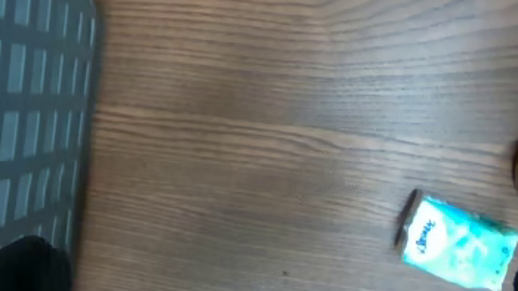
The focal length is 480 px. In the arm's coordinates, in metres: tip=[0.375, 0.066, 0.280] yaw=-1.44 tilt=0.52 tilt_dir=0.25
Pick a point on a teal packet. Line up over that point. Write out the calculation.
Teal packet: pixel (455, 244)
Where the gripper would land: (311, 161)
Offset right in the image ≈ 0.104 m
Offset up in the image ≈ -0.057 m
Image right, in the arm's axes = (cos(yaw), sin(yaw)) = (cos(-1.44), sin(-1.44)) = (0.130, -0.991)
Image up, in the arm's axes = (-sin(yaw), cos(yaw)) = (0.991, 0.130)
Move = offset right × image right + offset up × image up = 0.104 × (0.130, -0.991) + (-0.057) × (0.991, 0.130) = (-0.043, -0.110) m
Goal = tip + move = (0.375, 0.066) + (-0.043, -0.110) = (0.332, -0.044) m
Length of the move = √((-0.043)² + (-0.110)²) = 0.118 m
Lined up already (within 0.02 m)? 0.118 ≥ 0.02, so no
